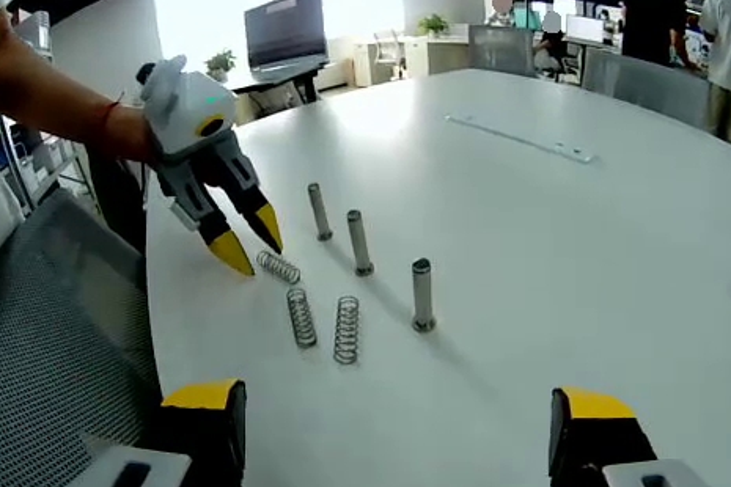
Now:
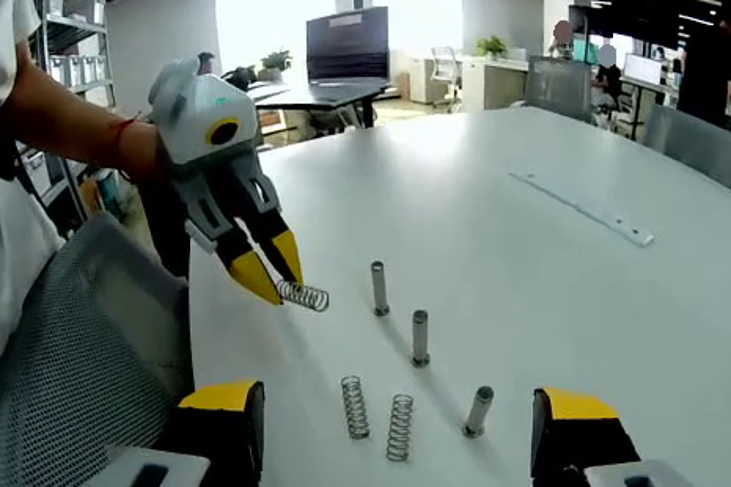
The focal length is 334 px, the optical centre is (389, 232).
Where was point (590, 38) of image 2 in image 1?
[530, 5]
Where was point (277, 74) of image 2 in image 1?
[222, 75]
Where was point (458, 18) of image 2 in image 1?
[398, 1]
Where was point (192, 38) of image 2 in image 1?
[136, 51]
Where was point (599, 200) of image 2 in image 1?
[544, 133]
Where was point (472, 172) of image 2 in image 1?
[415, 123]
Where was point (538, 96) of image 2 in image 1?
[483, 64]
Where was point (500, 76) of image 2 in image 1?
[443, 51]
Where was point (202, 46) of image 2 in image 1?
[146, 57]
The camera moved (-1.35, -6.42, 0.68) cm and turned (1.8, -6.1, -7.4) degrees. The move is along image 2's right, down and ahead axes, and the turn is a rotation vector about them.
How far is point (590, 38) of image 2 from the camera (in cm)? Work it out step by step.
Same point in image 1: (530, 5)
Lens distortion: too large to triangulate
Depth: about 291.5 cm
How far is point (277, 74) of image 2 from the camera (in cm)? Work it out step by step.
Same point in image 1: (222, 75)
Lens distortion: too large to triangulate
Depth: about 282.1 cm
